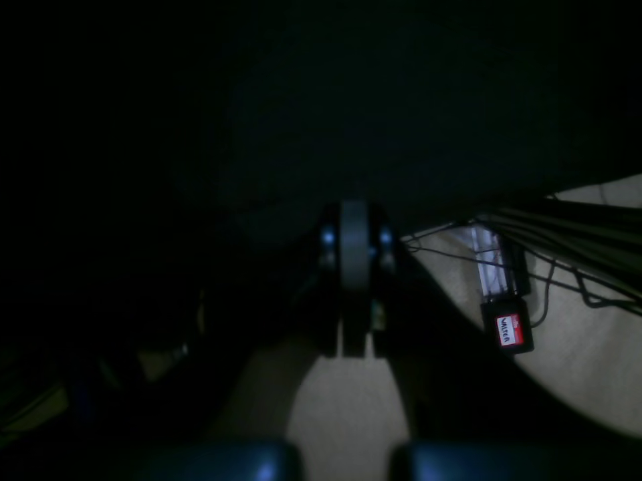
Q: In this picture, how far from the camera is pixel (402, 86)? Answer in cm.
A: about 16.1 centimetres
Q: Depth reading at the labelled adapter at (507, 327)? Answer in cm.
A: about 84.8 centimetres
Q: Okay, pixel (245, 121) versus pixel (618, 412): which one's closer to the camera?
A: pixel (245, 121)
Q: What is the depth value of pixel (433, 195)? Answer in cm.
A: about 16.8 centimetres
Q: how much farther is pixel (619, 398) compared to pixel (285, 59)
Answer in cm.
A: about 80.1 centimetres
